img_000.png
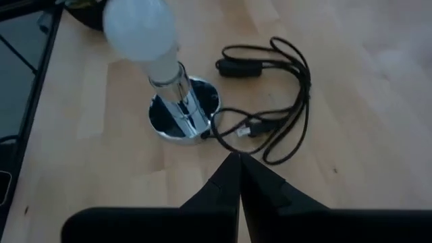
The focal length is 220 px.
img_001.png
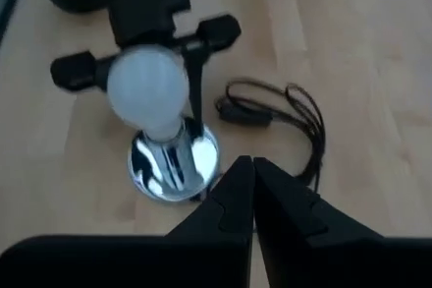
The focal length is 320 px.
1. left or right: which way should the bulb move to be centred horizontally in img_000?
Right.
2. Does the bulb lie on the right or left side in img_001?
Left.
